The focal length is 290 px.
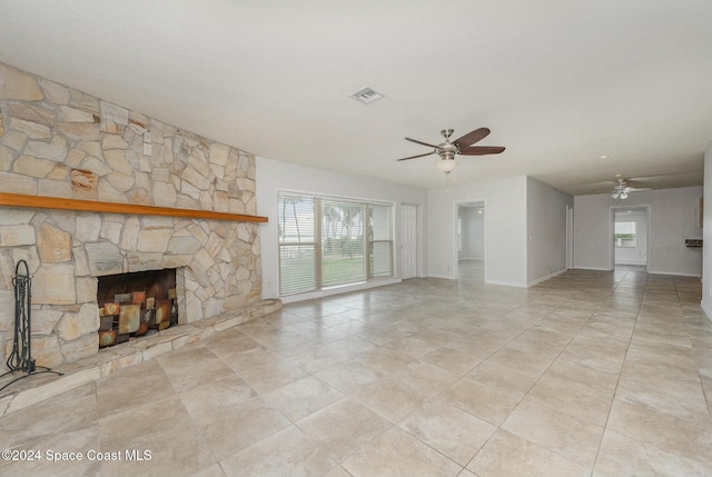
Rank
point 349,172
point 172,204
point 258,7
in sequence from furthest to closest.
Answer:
point 349,172, point 172,204, point 258,7

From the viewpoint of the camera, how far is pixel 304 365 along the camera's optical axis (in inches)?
106

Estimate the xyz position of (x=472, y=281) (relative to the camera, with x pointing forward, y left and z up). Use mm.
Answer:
(7191, -2911, -1086)

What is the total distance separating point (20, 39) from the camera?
1.96 metres

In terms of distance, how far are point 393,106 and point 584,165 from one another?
4.56 metres

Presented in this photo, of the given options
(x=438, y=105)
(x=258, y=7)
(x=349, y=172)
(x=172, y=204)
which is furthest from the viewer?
(x=349, y=172)

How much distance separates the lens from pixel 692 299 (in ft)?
16.9

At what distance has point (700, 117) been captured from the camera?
320 cm

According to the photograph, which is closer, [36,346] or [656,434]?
[656,434]

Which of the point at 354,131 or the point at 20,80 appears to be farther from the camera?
the point at 354,131

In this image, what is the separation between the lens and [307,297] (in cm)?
546

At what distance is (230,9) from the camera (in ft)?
5.58

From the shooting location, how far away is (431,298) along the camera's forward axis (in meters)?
5.41

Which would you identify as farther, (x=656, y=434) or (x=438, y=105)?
(x=438, y=105)

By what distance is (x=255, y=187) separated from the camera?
15.3 ft

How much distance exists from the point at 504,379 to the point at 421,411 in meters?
0.90

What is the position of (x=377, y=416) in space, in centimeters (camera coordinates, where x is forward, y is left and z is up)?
(192, -15, -119)

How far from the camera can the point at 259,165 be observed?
4738 mm

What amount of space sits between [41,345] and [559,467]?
379cm

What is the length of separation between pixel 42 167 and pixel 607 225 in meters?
12.5

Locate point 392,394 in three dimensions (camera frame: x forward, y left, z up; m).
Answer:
(2.18, -0.27, -1.18)

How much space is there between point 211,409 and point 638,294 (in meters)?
7.56

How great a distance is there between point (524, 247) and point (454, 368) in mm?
4744
